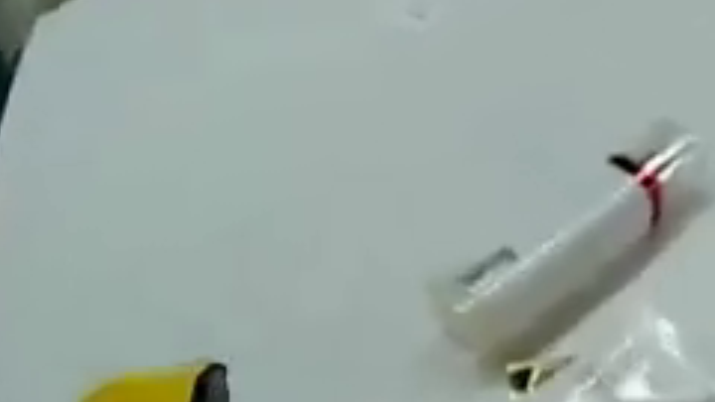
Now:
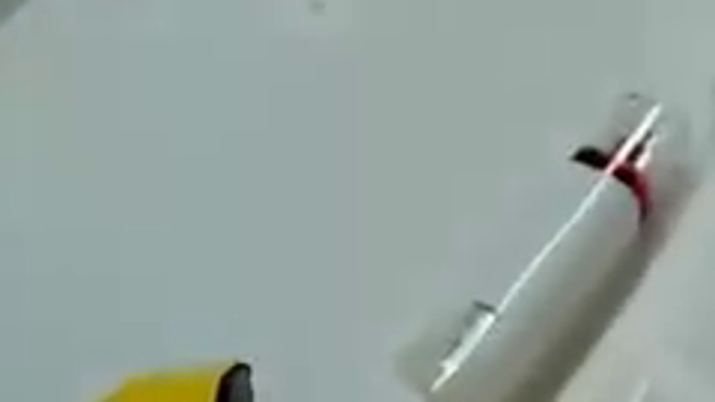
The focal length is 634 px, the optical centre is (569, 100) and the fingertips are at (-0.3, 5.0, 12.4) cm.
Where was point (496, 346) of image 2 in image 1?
[509, 295]
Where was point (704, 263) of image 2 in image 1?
[700, 263]
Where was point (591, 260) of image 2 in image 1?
[605, 243]
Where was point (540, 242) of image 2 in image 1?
[567, 221]
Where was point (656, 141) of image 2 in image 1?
[681, 163]
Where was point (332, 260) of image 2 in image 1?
[388, 213]
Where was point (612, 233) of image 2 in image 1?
[627, 226]
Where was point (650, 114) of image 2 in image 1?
[681, 140]
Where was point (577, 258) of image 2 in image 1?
[594, 240]
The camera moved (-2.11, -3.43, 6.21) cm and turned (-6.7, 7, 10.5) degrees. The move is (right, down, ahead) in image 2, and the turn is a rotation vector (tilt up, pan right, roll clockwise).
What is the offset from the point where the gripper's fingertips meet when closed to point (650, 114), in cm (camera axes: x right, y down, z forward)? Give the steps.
Match in image 1: (681, 140)
Lens distortion: small
Corrected for the turn = (681, 140) rotated by (6.7, -7, -10.5) degrees = (601, 52)
Disparity in y = 52 - 114 = -62 px
Pixels from centre = 52 - 100 = -48 px
Depth = (focal length * move down - pixels from centre * move ahead) / disparity = (634 * (-3.43) - (-48) * 6.21) / (-62) = (-2174.62 - (-298.08)) / (-62) = -1876.54 / (-62) = 30.3 cm
Right of the camera = (x - centre x) * depth / focal length = (650 - 569) * 30.3 / 634 = 3.9 cm
Down from the camera = (y - centre y) * depth / focal length = (114 - 100) * 30.3 / 634 = 0.7 cm
Offset = (right, down, depth) - fingertips = (3.9, 0.7, 30.3) - (-0.3, 5.0, 12.4) = (4.2, -4.3, 17.9) cm
Between the fingers? no
